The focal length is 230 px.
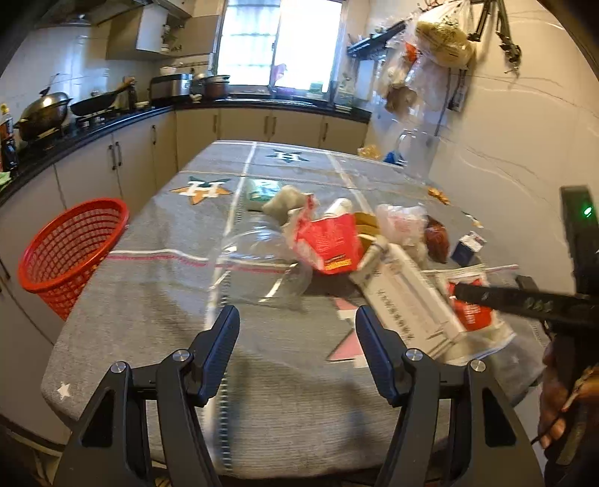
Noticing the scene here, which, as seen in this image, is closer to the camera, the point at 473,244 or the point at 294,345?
the point at 294,345

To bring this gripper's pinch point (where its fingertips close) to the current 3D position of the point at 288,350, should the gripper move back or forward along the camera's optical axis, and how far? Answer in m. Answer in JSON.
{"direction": "forward", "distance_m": 0.030}

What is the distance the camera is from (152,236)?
23.0 centimetres

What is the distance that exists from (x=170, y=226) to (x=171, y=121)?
1.556 m

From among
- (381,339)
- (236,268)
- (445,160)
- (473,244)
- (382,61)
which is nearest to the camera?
(381,339)

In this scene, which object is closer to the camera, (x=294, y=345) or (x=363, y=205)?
(x=294, y=345)

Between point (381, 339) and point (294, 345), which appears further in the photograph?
point (294, 345)

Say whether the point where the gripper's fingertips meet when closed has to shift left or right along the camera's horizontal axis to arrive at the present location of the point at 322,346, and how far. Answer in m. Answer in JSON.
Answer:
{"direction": "right", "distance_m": 0.020}

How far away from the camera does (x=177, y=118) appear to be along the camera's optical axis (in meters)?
1.322

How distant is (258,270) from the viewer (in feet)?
0.729

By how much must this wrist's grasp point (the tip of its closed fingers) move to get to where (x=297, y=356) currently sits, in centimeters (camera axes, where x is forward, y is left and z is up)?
(2.7, 0.0, -4.5)

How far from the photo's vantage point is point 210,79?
55.84 inches

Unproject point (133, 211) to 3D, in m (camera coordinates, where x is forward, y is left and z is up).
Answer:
(1.050, 0.933, 0.210)

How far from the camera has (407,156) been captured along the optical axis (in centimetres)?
57.3

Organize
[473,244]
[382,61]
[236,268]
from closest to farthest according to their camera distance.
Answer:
[236,268]
[473,244]
[382,61]

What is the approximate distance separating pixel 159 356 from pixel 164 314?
38 mm

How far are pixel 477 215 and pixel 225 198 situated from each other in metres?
0.736

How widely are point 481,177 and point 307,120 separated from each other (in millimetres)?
1246

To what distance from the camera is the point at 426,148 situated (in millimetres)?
525

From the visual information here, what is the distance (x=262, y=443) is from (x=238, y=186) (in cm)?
35.4

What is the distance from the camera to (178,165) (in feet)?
5.102

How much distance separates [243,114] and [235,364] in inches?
64.82

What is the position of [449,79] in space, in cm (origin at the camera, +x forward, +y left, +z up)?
(57.8, -60.7, 68.1)

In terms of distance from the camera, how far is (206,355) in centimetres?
7.3

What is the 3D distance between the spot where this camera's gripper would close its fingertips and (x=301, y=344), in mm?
52

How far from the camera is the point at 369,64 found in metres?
1.293

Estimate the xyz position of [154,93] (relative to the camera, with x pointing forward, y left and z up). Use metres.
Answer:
(1.155, 1.057, 1.142)
